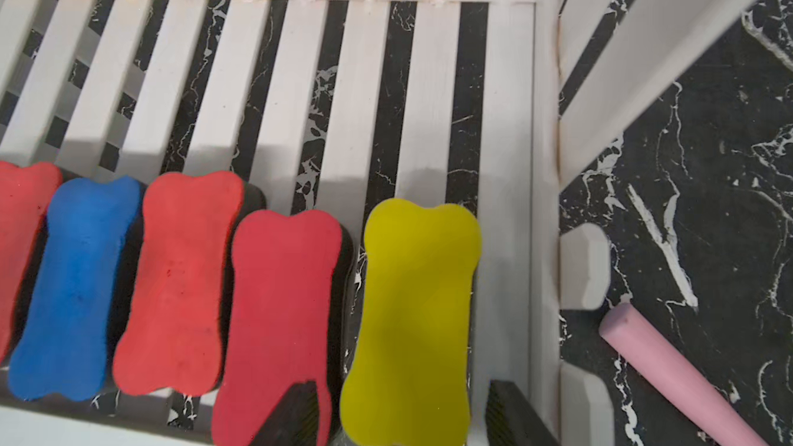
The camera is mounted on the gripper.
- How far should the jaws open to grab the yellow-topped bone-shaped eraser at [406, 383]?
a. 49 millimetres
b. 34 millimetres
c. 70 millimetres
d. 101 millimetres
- b.
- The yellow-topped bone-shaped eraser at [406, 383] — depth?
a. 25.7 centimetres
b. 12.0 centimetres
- b.
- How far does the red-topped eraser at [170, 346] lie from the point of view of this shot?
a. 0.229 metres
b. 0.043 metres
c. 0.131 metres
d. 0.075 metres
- c.
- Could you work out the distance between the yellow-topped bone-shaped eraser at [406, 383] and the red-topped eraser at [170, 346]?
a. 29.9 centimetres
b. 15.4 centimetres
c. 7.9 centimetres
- c.
